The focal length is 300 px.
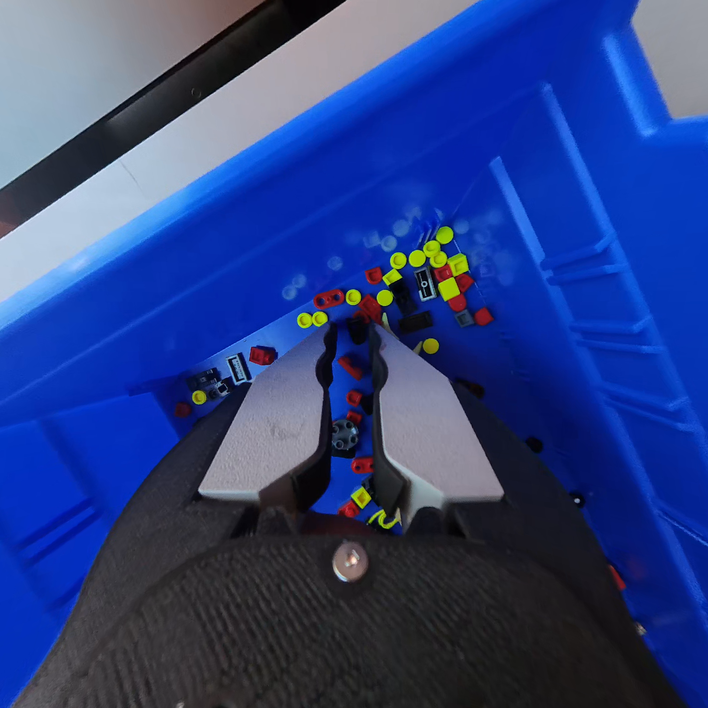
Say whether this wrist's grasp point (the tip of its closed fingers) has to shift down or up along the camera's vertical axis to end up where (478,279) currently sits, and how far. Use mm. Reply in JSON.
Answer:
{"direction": "up", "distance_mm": 21}

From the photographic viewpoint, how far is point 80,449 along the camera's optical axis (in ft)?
0.41

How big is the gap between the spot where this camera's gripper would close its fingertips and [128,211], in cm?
13.4

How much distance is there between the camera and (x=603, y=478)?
0.424 ft

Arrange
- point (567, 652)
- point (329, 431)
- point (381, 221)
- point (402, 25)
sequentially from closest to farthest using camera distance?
point (567, 652), point (329, 431), point (381, 221), point (402, 25)

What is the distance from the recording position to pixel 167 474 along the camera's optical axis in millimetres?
68

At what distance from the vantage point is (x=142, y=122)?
0.15m

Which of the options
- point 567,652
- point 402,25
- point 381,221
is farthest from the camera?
point 402,25

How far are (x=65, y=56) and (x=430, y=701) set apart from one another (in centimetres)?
27.2

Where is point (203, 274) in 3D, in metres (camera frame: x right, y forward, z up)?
(-0.039, 0.078, 0.021)

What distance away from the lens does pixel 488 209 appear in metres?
0.11

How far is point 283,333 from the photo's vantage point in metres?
0.16

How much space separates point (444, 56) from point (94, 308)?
85 mm

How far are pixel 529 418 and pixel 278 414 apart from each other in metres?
0.14

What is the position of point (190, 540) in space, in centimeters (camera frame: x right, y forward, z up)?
(-3.1, 5.6, -3.5)

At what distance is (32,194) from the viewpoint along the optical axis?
16.1cm

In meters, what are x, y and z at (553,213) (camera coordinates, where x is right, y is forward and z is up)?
(0.058, 0.086, 0.041)

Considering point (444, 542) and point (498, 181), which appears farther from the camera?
point (498, 181)

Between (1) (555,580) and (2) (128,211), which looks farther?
(2) (128,211)

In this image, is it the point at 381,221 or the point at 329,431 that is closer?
the point at 329,431

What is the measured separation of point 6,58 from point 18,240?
9.0 centimetres

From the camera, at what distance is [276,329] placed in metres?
0.16

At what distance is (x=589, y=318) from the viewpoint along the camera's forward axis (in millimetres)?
94

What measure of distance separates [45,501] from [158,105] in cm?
18.6

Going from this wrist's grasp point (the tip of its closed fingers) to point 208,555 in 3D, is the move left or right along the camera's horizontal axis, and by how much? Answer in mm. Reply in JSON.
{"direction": "left", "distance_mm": 24}

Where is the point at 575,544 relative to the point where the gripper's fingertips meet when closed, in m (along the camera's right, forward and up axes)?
(0.042, -0.097, -0.051)

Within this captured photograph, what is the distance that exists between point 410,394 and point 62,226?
205 millimetres
